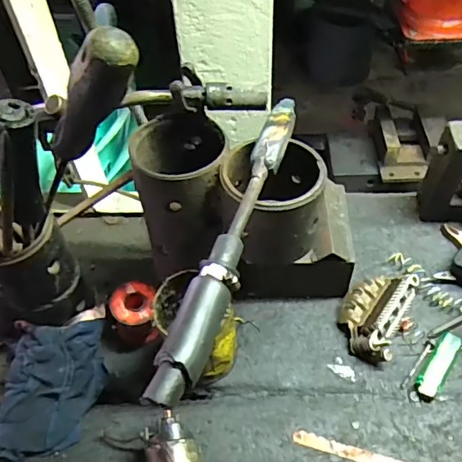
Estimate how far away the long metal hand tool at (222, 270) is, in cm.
37.1
